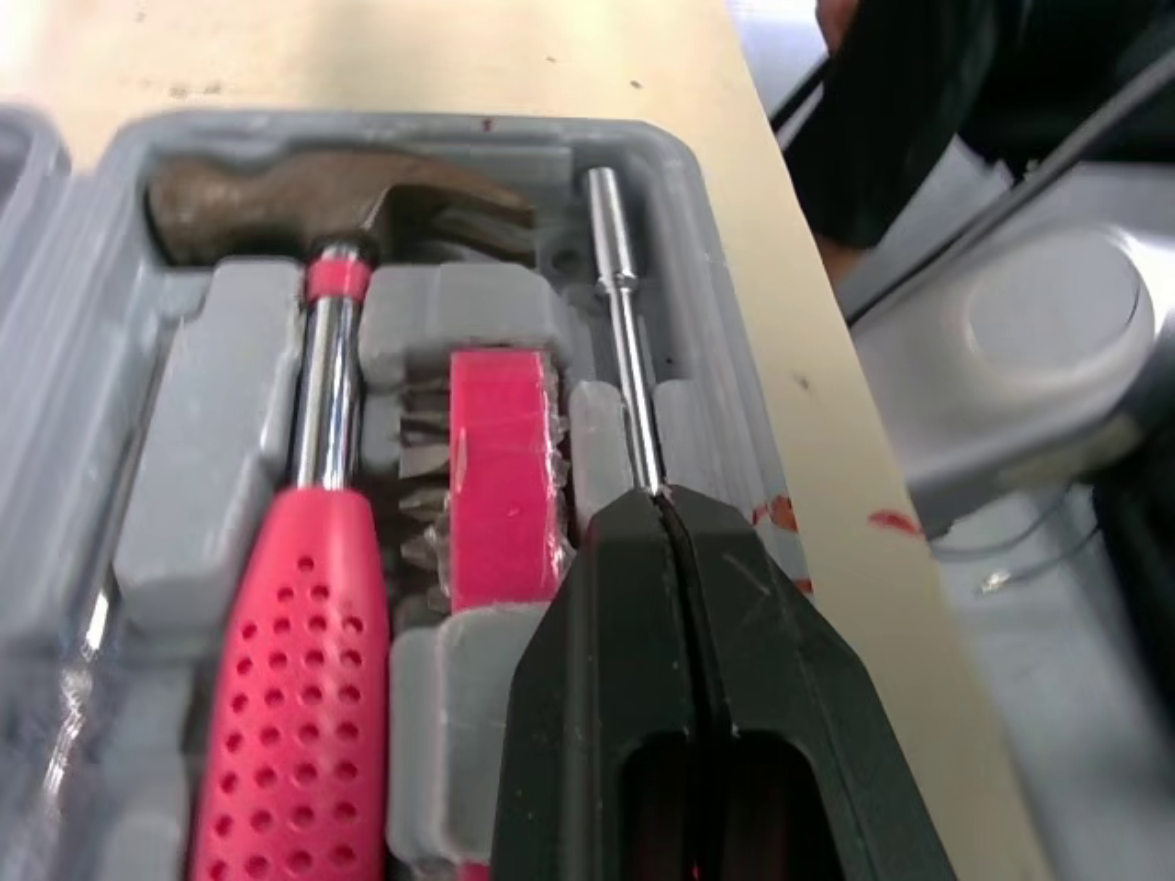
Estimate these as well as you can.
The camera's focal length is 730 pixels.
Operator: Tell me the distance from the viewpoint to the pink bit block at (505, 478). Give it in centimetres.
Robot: 10.7
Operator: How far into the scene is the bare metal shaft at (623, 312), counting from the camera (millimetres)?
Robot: 128
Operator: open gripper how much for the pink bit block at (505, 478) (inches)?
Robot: 0.6
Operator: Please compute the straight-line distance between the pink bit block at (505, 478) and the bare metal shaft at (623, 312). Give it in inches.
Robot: 1.6
